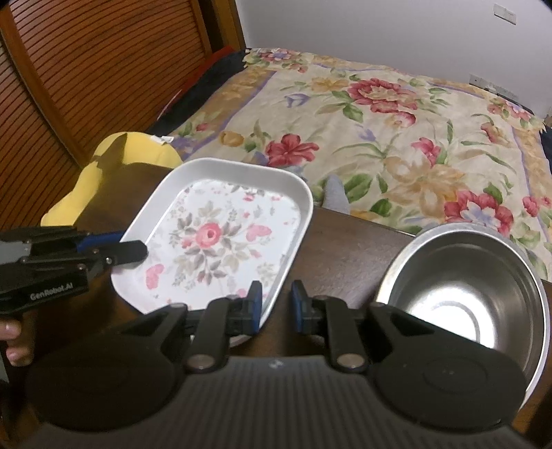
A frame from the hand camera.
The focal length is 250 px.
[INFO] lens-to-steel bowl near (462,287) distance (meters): 0.140
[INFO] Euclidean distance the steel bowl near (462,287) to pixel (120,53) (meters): 0.953
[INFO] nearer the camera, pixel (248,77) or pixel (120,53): pixel (120,53)
